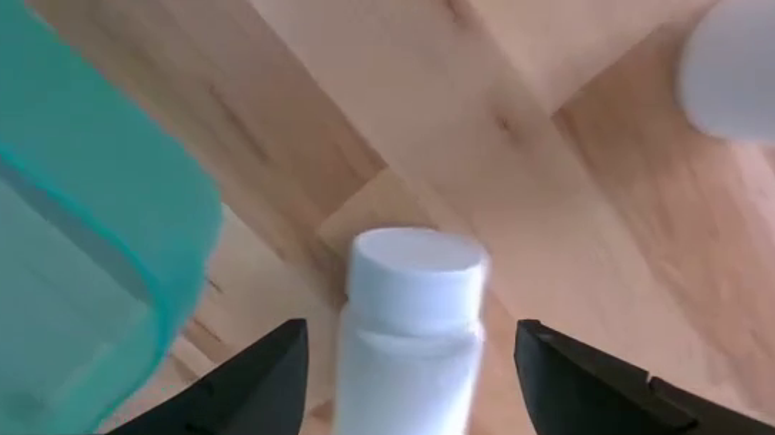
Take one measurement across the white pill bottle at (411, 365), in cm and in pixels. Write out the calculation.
Actual span ≈ 3.9 cm
Endpoints: (336, 354), (478, 375)
Apparent span = √((478 − 336)² + (375 − 354)²) = 144 px
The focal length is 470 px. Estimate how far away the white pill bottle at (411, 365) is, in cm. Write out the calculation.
Depth = focal length × actual span / apparent span = 470 × 3.9 / 144 = 12.7 cm
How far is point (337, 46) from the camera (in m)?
0.125
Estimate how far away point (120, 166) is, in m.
0.135
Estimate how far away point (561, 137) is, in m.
0.135
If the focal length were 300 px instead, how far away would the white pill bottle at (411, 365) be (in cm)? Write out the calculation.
Depth = focal length × actual span / apparent span = 300 × 3.9 / 144 = 8.1 cm
